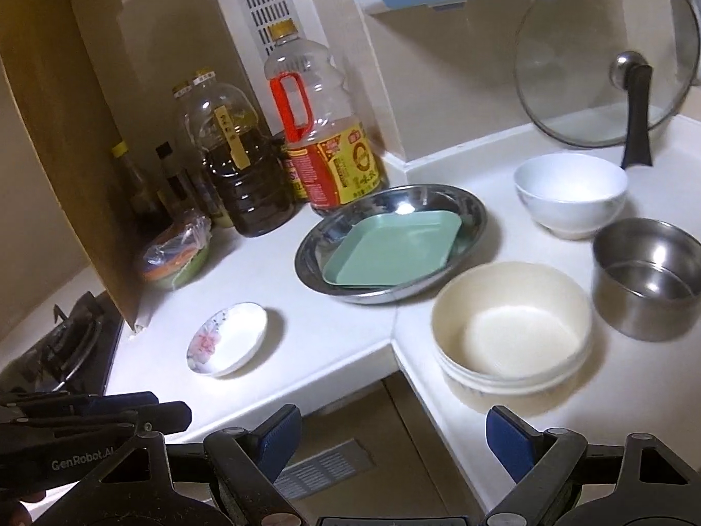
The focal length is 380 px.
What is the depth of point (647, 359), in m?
0.25
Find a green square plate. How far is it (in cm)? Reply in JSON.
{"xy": [387, 250], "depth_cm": 43.9}
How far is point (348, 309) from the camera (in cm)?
39.0
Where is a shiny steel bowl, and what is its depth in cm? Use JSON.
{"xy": [323, 238], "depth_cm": 46.0}
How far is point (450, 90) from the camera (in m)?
0.43
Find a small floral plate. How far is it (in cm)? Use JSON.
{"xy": [229, 338], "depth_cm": 40.5}
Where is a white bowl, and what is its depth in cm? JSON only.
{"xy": [584, 204], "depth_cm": 30.8}
